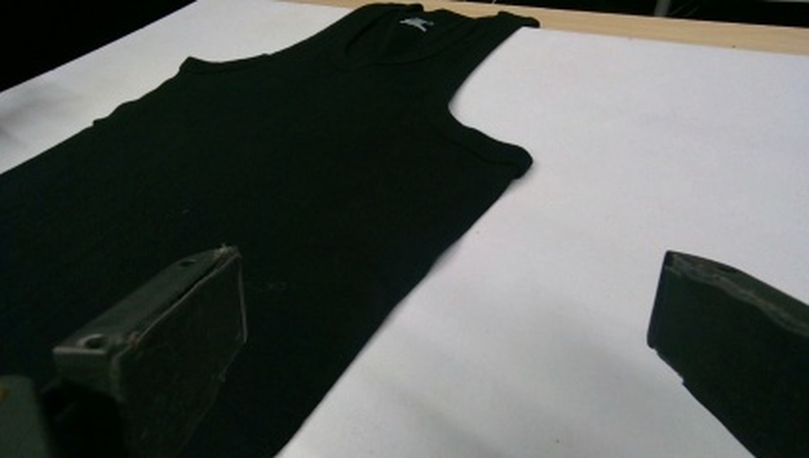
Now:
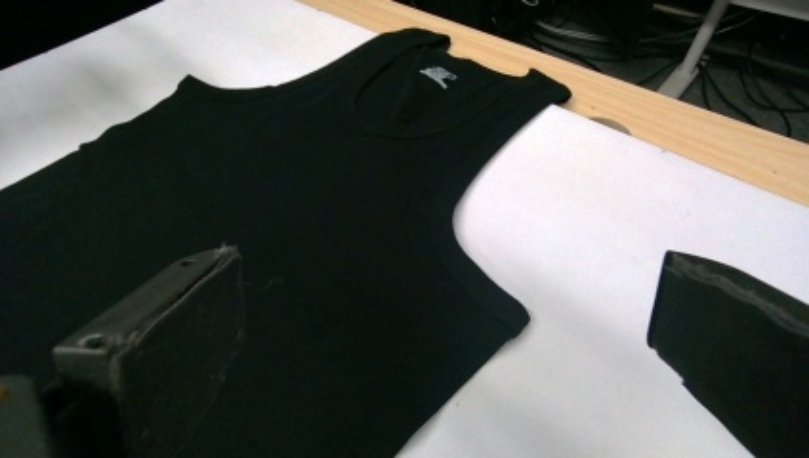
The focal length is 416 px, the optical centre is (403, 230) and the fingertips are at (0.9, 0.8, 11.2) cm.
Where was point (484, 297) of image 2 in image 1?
[487, 150]
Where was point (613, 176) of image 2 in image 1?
[588, 61]
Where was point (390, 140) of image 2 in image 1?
[381, 69]
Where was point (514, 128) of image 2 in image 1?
[493, 45]
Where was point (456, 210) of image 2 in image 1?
[451, 103]
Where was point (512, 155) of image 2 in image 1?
[495, 61]
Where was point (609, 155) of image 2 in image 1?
[582, 49]
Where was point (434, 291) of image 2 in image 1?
[440, 154]
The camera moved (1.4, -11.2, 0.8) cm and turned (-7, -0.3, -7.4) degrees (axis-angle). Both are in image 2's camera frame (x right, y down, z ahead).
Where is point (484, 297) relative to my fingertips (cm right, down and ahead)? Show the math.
Match in image 1: (487, 150)
Lens distortion: small
Corrected for the turn = (487, 150) rotated by (7, 0.3, 7.4) degrees = (505, 108)
Parallax in y = 108 - 297 = -189 px
Pixels from centre = 108 - 230 = -122 px
Depth = (focal length × move down - pixels from centre × move ahead) / parallax = (416 × (-11.2) - (-122) × 0.8) / (-189) = (-4659.2 - (-97.6)) / (-189) = -4561.6 / (-189) = 24.1 cm
Right of the camera = (x - centre x) × depth / focal length = (484 - 403) × 24.1 / 416 = 4.7 cm
Down from the camera = (y - centre y) × depth / focal length = (297 - 230) × 24.1 / 416 = 3.9 cm
From the fingertips = (right, down, depth) - fingertips = (4.7, 3.9, 24.1) - (0.9, 0.8, 11.2) = (3.8, 3.1, 12.9) cm
Between the fingers? no
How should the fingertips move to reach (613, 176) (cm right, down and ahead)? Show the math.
Match in image 1: (588, 61)
Lens distortion: small
Corrected for the turn = (588, 61) rotated by (7, 0.3, 7.4) degrees = (626, 26)
Parallax in y = 26 - 176 = -150 px
Pixels from centre = 26 - 230 = -204 px
Depth = (focal length × move down - pixels from centre × move ahead) / parallax = (416 × (-11.2) - (-204) × 0.8) / (-150) = (-4659.2 - (-163.2)) / (-150) = -4496 / (-150) = 30.0 cm
Right of the camera ≈ 15.3 cm
Down from the camera ≈ -3.9 cm
From the fingertips = (right, down, depth) - fingertips = (15.3, -3.9, 30.0) - (0.9, 0.8, 11.2) = (14.4, -4.7, 18.8) cm
Between the fingers? no
